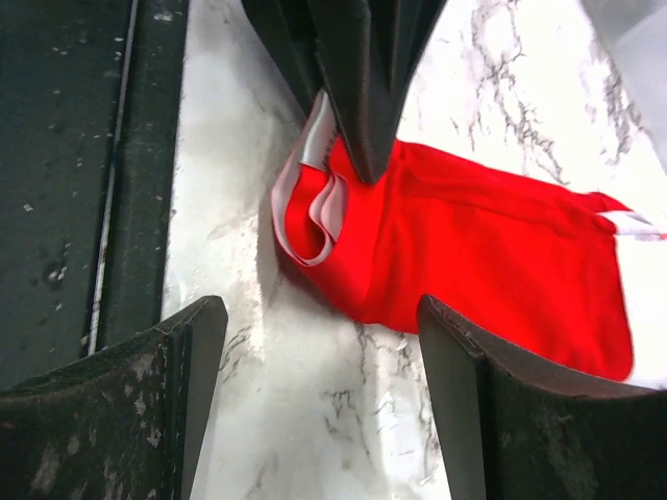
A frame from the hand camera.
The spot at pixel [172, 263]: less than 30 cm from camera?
yes
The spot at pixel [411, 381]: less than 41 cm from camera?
yes
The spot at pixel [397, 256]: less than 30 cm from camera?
yes
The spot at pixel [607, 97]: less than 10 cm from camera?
no
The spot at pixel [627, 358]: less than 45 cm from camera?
yes
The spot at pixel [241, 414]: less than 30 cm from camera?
yes
